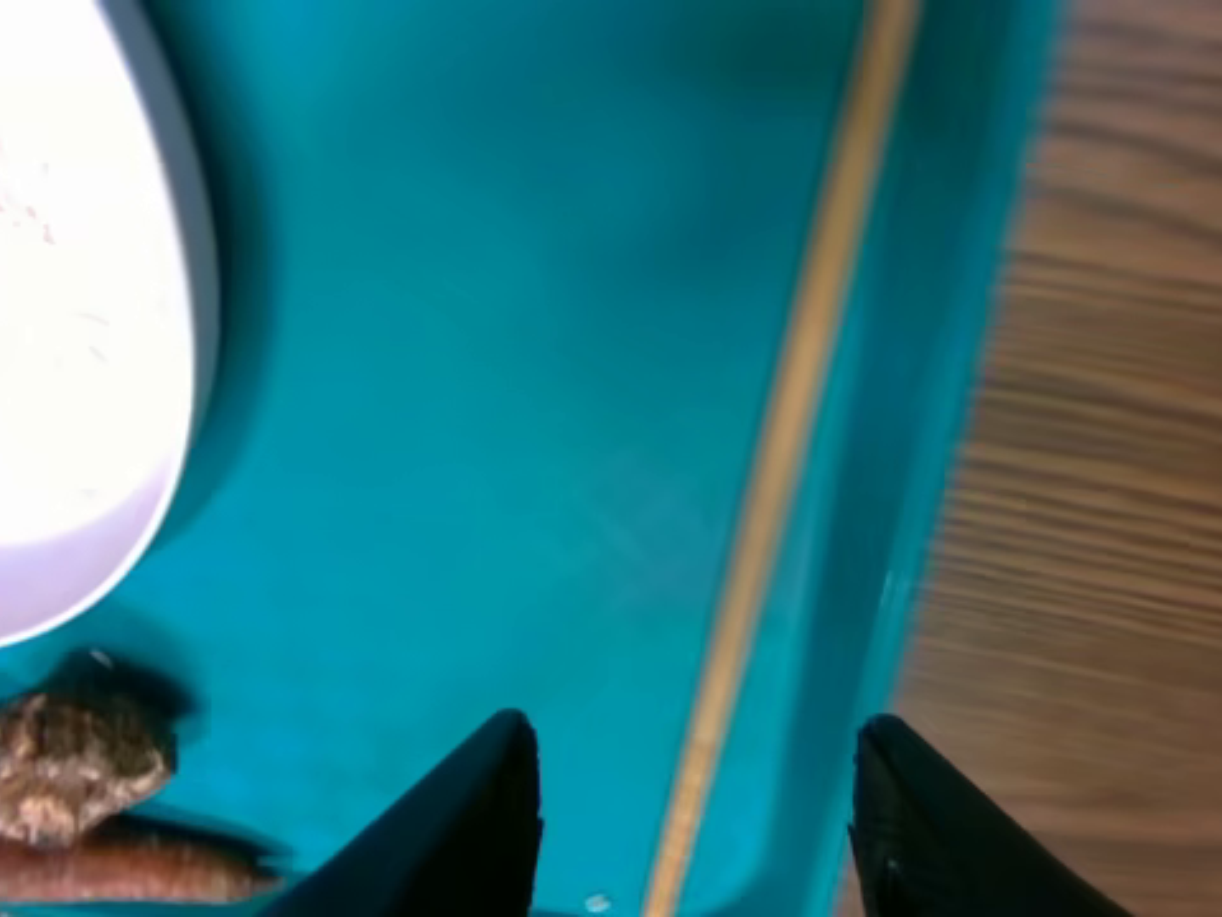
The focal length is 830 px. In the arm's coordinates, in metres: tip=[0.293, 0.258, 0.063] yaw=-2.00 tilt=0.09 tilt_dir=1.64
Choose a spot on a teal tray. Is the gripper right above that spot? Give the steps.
Teal tray: at (515, 174)
Spot straight below the gripper: (724, 480)
Offset right in the picture ≈ -0.034 m
Offset up in the picture ≈ 0.054 m
Picture right, in the arm's axes = (cos(yaw), sin(yaw)) = (cos(-2.00), sin(-2.00)) = (-0.416, -0.909)
Picture up, in the arm's axes = (-sin(yaw), cos(yaw)) = (0.909, -0.416)
Move = offset right × picture right + offset up × picture up = -0.034 × (-0.416, -0.909) + 0.054 × (0.909, -0.416) = (0.063, 0.008) m
Goal = tip + move = (0.293, 0.258) + (0.063, 0.008) = (0.356, 0.266) m
Length of the move = √(0.063² + 0.008²) = 0.064 m
Lined up (within 0.02 m)? 0.064 ≥ 0.02, so no
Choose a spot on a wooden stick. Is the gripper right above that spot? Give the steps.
Wooden stick: at (798, 398)
Spot straight below the gripper: (724, 480)
Offset right in the picture ≈ 0.013 m
Offset up in the picture ≈ 0.018 m
Picture right, in the arm's axes = (cos(yaw), sin(yaw)) = (cos(-2.00), sin(-2.00)) = (-0.416, -0.909)
Picture up, in the arm's axes = (-sin(yaw), cos(yaw)) = (0.909, -0.416)
Move = offset right × picture right + offset up × picture up = 0.013 × (-0.416, -0.909) + 0.018 × (0.909, -0.416) = (0.011, -0.019) m
Goal = tip + move = (0.293, 0.258) + (0.011, -0.019) = (0.304, 0.239) m
Length of the move = √(0.011² + (-0.019)²) = 0.022 m
Lined up (within 0.02 m)? 0.022 ≥ 0.02, so no
